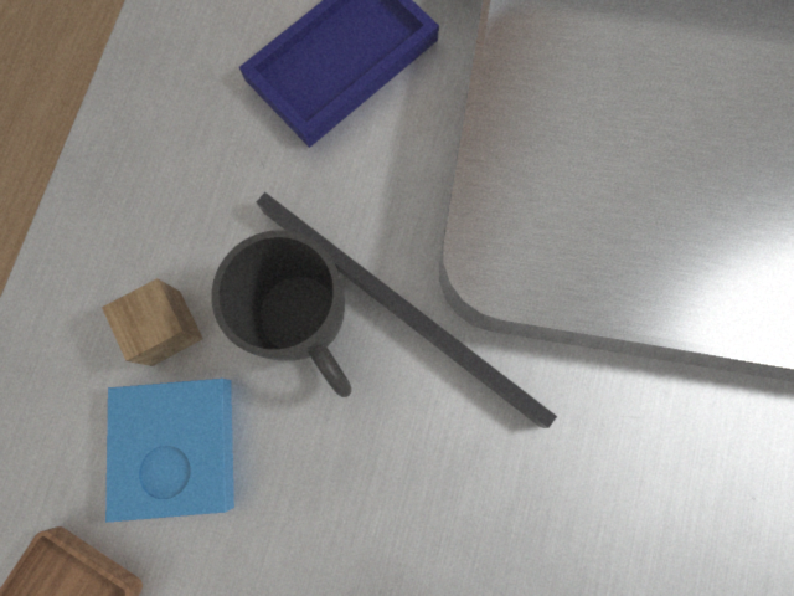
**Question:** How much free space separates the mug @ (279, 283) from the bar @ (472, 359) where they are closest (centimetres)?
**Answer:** 0.8

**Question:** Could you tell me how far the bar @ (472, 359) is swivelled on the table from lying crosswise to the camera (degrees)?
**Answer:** 38

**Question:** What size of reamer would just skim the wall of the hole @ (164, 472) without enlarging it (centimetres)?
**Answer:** 3.5

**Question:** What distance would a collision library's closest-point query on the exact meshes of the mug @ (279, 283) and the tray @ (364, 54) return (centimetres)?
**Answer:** 9.8

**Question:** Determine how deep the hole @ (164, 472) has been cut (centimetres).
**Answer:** 0.4

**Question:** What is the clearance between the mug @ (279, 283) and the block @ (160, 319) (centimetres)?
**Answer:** 3.5

